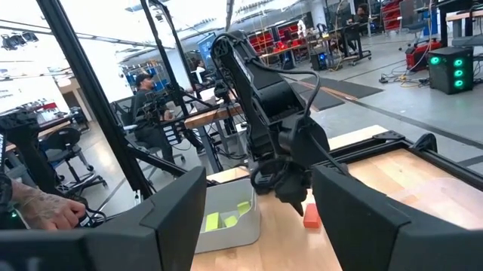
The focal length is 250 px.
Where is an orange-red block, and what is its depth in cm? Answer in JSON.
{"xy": [312, 223], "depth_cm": 49.2}
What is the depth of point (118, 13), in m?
4.105
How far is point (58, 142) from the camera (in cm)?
326.2
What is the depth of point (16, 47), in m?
3.989
